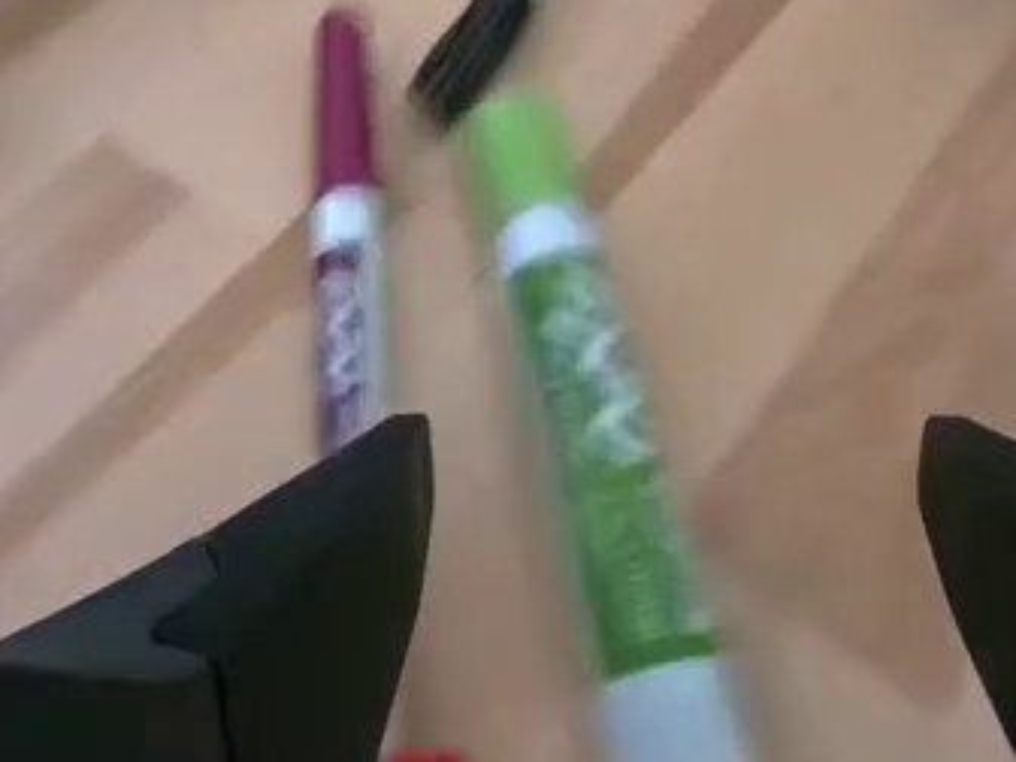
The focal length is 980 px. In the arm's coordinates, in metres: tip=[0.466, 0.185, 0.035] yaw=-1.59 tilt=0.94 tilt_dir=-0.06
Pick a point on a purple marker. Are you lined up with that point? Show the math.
Purple marker: pixel (340, 237)
Going straight down, the gripper lands at: (649, 527)
Offset right in the image ≈ -0.051 m
Offset up in the image ≈ 0.053 m
Image right, in the arm's axes = (cos(yaw), sin(yaw)) = (cos(-1.59), sin(-1.59)) = (-0.019, -1.000)
Image up, in the arm's axes = (-sin(yaw), cos(yaw)) = (1.000, -0.019)
Move = offset right × image right + offset up × image up = -0.051 × (-0.019, -1.000) + 0.053 × (1.000, -0.019) = (0.054, 0.050) m
Goal = tip + move = (0.466, 0.185) + (0.054, 0.050) = (0.520, 0.235) m
Length of the move = √(0.054² + 0.050²) = 0.074 m
Lined up (within 0.02 m)? 0.074 ≥ 0.02, so no
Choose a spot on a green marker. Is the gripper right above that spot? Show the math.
Green marker: pixel (594, 452)
Going straight down, the gripper lands at: (649, 527)
Offset right in the image ≈ -0.007 m
Offset up in the image ≈ 0.011 m
Image right, in the arm's axes = (cos(yaw), sin(yaw)) = (cos(-1.59), sin(-1.59)) = (-0.019, -1.000)
Image up, in the arm's axes = (-sin(yaw), cos(yaw)) = (1.000, -0.019)
Move = offset right × image right + offset up × image up = -0.007 × (-0.019, -1.000) + 0.011 × (1.000, -0.019) = (0.011, 0.007) m
Goal = tip + move = (0.466, 0.185) + (0.011, 0.007) = (0.477, 0.192) m
Length of the move = √(0.011² + 0.007²) = 0.013 m
Lined up (within 0.02 m)? 0.013 < 0.02, so yes
